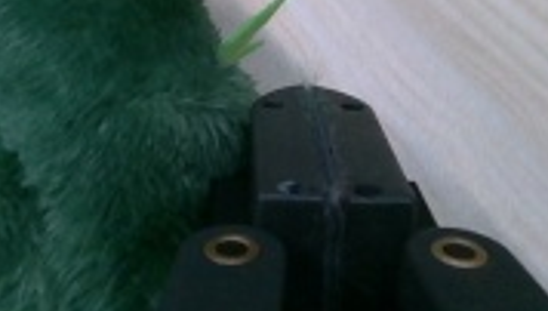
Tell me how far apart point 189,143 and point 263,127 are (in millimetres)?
10

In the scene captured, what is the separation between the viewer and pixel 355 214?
77 millimetres

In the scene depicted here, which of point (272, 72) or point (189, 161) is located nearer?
point (189, 161)

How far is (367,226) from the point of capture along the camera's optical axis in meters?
0.077

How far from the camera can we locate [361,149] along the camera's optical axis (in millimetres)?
88

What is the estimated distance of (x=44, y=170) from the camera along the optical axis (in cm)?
8.3

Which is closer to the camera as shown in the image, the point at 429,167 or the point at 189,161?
the point at 189,161

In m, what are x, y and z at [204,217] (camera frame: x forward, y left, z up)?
(0.088, 0.009, -0.008)

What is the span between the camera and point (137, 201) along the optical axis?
0.085 meters

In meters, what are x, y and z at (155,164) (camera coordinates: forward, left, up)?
(0.087, 0.016, -0.001)

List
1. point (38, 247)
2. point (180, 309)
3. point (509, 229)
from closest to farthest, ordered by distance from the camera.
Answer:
point (180, 309) → point (38, 247) → point (509, 229)

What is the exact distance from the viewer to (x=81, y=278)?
0.081m

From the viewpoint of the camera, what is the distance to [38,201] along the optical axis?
0.083m

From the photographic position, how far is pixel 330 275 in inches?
3.13

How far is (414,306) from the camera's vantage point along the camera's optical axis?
0.226 feet

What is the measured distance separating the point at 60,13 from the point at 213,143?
2.8cm

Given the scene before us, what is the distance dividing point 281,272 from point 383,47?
0.327 ft

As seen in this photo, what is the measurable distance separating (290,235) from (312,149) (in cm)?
1.4

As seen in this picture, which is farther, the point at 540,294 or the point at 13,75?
the point at 13,75

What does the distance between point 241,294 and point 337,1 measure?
0.113m

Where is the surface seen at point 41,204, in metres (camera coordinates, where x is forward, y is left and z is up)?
(0.083, 0.029, -0.006)

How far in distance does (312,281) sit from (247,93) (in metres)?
0.040

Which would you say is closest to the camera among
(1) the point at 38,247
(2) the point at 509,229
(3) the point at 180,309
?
(3) the point at 180,309
